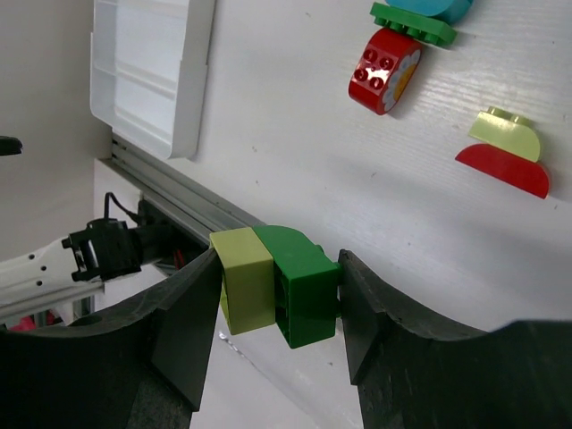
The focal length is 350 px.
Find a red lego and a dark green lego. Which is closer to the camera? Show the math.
Red lego: at (386, 67), depth ~ 27.0 cm
Dark green lego: at (307, 277), depth ~ 12.3 cm
Depths: 12.3 < 27.0
Closer: dark green lego
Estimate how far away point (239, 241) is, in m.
0.145
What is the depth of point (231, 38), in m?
0.429
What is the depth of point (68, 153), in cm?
68.8
